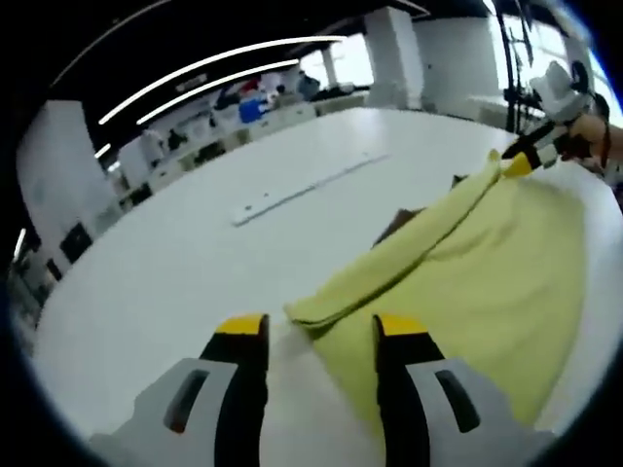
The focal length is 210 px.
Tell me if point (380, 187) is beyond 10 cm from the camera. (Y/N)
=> Y
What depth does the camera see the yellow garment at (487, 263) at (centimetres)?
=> 12.5 cm
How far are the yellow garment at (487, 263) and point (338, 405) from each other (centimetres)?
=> 15.0 cm
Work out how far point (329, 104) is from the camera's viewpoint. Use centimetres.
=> 231.6 cm
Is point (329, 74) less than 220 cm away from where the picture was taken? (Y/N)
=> N
